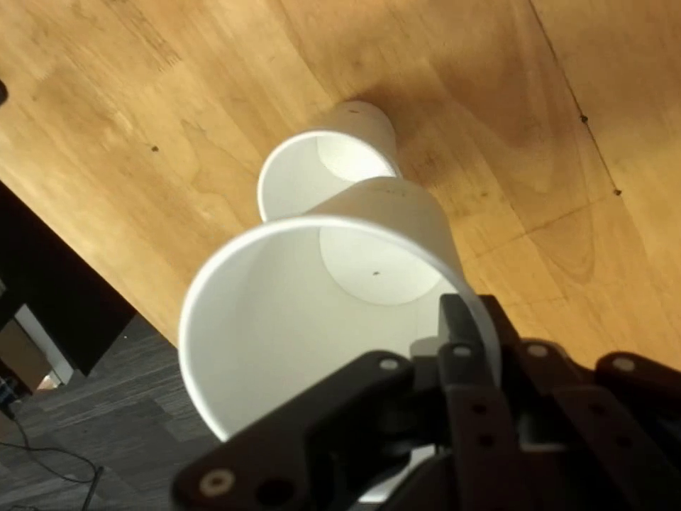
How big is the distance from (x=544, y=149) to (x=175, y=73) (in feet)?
0.94

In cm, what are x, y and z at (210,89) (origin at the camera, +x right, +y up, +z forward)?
(-10.0, 12.8, 41.1)

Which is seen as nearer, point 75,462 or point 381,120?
point 381,120

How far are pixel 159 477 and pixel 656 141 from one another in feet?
7.92

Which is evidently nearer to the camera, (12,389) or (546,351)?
(546,351)

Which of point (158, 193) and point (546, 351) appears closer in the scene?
point (546, 351)

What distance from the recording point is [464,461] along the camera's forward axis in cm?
8.1

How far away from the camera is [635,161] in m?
0.38

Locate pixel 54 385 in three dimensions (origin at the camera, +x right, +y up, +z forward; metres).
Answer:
(-0.621, -0.283, 1.179)

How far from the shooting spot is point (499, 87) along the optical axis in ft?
1.21

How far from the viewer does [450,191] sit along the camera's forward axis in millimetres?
418

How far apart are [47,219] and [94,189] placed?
0.220ft

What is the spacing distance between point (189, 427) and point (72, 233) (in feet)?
5.71

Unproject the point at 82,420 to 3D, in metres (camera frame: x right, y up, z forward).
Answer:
(-1.032, -0.664, 2.164)

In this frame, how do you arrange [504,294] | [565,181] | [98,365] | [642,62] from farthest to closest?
[98,365]
[504,294]
[565,181]
[642,62]

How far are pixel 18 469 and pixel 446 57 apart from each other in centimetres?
280.9

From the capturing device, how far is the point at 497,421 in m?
0.09

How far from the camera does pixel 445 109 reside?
0.39 m

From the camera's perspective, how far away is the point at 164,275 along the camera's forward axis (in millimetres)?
520

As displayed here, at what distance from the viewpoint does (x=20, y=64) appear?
16.92 inches

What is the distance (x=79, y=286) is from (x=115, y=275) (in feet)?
2.81

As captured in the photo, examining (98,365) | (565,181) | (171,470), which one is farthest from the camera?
(171,470)

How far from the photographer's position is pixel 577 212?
1.337 feet
